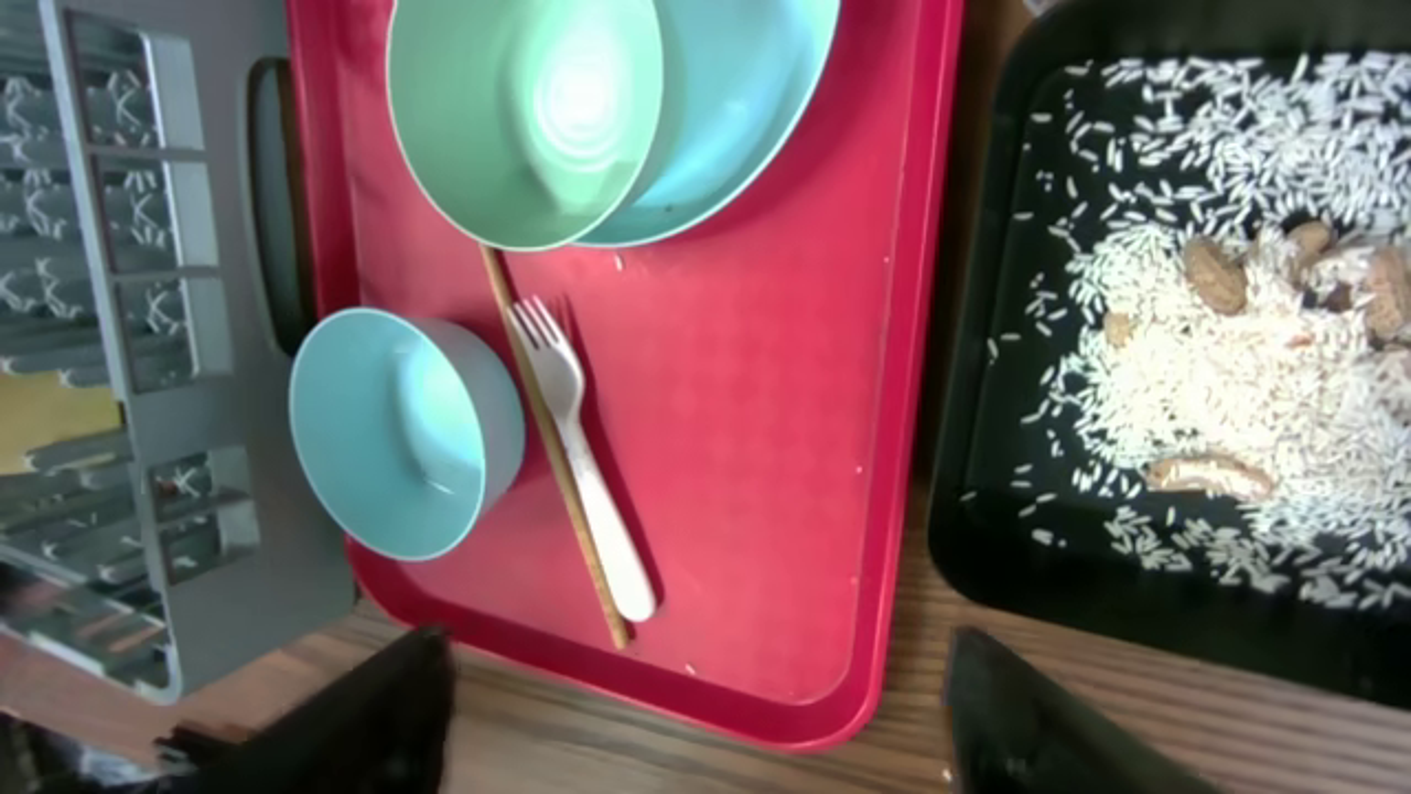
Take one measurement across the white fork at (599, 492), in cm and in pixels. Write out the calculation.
Real size ≈ 16.0 cm
Endpoints: (529, 298), (646, 619)
Size in the image = √((646 - 529)² + (619 - 298)²) = 342 px
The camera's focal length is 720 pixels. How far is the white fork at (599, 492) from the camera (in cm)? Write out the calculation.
Depth = focal length × real size / size in the image = 720 × 16.0 / 342 = 33.7 cm
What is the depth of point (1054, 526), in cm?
26.2
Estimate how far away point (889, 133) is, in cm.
25.3
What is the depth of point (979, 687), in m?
0.08
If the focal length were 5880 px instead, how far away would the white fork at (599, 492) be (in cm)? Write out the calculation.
Depth = focal length × real size / size in the image = 5880 × 16.0 / 342 = 275.1 cm
